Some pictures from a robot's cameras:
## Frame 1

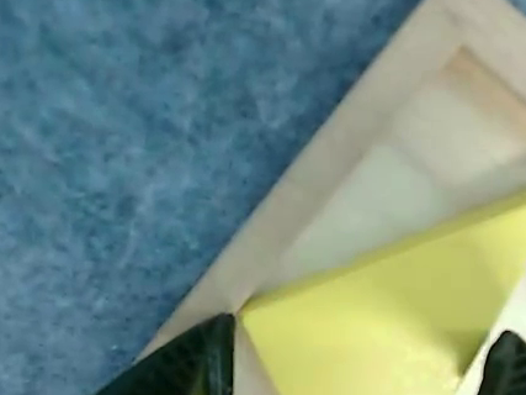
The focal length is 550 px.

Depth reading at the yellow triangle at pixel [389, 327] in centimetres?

11.1cm

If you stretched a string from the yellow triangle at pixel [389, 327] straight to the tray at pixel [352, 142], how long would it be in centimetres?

3.8cm

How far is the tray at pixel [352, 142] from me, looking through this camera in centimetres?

10.7cm

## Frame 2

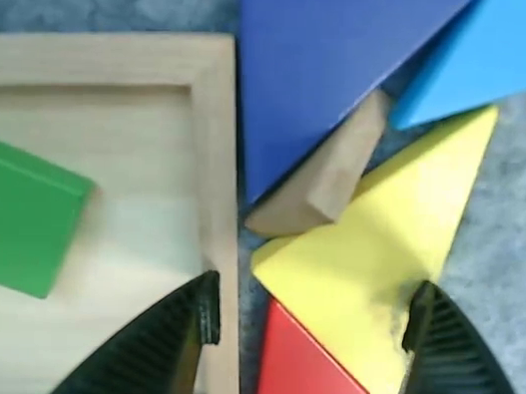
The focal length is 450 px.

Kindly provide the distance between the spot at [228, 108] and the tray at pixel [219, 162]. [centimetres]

1.3cm

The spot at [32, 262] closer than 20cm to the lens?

yes

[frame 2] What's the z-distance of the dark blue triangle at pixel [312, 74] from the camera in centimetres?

9.2cm

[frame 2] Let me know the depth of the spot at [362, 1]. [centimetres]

8.5cm

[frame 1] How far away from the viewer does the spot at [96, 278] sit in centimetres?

12.3cm

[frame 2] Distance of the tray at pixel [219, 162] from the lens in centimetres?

10.3cm

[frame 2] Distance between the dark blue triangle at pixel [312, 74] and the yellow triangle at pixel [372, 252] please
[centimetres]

4.8cm

